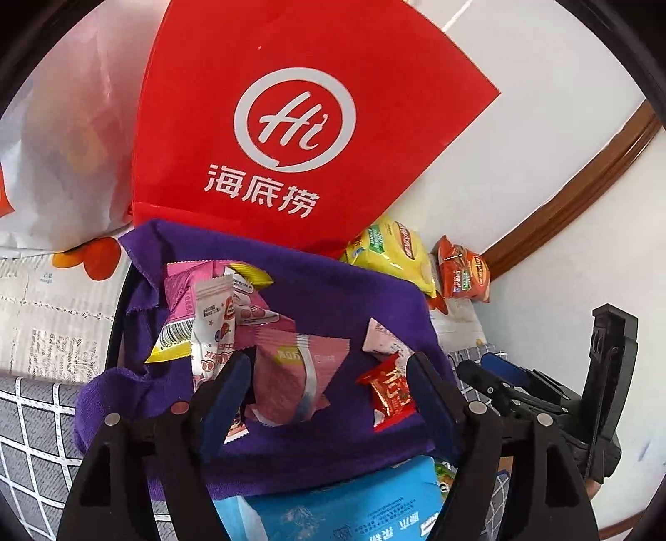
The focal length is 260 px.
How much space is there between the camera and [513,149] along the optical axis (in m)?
0.286

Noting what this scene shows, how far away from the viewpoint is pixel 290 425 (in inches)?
7.32

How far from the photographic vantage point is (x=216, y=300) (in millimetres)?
125

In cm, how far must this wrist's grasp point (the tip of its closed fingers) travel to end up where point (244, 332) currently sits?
6.0

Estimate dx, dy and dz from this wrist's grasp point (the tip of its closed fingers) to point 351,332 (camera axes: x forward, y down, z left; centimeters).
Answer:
(14.0, 1.1, -2.5)

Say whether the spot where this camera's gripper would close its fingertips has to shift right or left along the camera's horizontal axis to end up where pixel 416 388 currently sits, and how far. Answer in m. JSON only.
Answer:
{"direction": "right", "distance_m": 0.037}

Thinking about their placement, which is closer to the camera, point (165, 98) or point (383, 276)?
point (165, 98)

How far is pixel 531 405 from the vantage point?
12.1cm

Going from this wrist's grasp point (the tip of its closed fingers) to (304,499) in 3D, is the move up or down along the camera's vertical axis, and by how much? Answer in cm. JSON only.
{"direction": "down", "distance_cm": 9.9}

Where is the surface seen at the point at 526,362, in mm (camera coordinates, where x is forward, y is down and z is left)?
(456, 174, -470)

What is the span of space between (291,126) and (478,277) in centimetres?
48.8

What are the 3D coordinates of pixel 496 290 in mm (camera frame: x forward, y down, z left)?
(560, 3, -434)

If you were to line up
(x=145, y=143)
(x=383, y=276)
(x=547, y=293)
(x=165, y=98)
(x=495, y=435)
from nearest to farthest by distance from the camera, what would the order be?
(x=495, y=435), (x=165, y=98), (x=145, y=143), (x=383, y=276), (x=547, y=293)

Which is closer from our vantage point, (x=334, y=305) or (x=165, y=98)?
(x=165, y=98)

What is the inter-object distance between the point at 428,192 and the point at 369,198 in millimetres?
205

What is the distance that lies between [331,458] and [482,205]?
0.475 meters

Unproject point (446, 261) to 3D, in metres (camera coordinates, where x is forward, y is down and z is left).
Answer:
(0.454, -0.054, -0.227)

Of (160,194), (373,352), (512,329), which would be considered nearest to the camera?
(160,194)

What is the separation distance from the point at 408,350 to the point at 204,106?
30.2cm

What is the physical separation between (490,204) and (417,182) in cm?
19.1

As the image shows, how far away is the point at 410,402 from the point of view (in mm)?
231

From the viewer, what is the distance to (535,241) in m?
0.454

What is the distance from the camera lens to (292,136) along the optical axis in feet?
0.508

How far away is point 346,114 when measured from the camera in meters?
0.145

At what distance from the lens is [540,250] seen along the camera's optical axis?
0.456m

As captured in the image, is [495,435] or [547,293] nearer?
[495,435]

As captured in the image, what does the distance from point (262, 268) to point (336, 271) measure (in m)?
0.081
